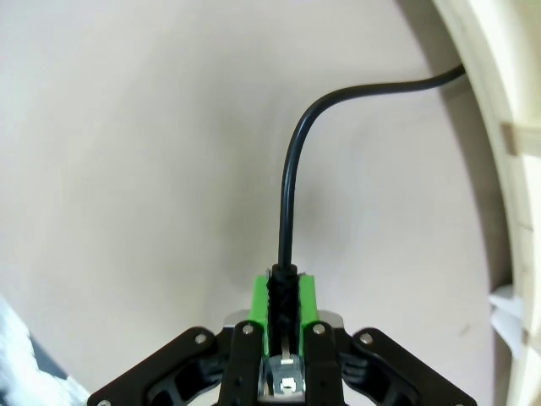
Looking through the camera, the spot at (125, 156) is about 17.6 centimetres away.
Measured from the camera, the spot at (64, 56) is 15.2 centimetres away.
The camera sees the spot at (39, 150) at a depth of 16.7 centimetres.
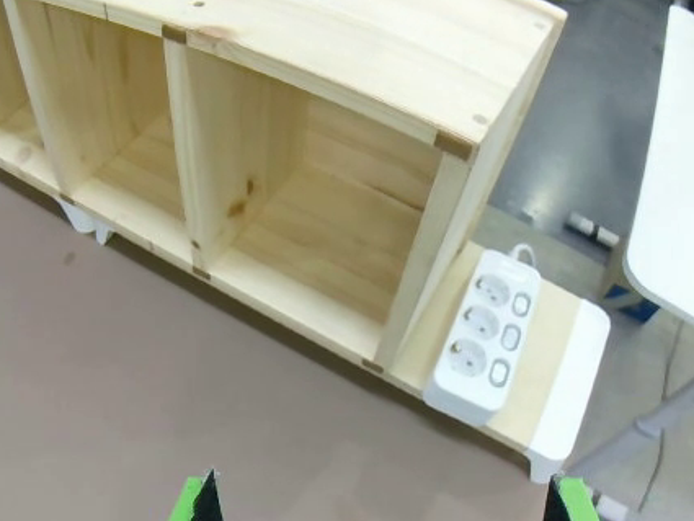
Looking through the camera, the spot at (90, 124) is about 58.1 centimetres away.
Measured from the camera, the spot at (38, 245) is 63.8 centimetres away.
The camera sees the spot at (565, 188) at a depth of 222.0 centimetres.
